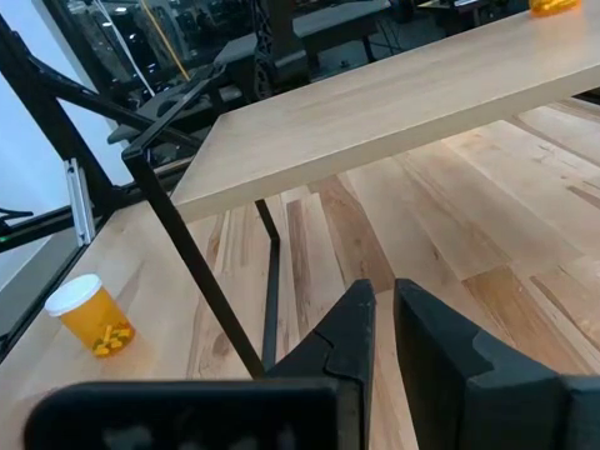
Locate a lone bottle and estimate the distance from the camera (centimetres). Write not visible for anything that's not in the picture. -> 93,316, 34.0 cm
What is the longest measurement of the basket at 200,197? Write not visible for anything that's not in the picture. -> not visible
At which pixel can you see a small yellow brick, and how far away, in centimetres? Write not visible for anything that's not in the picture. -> not visible
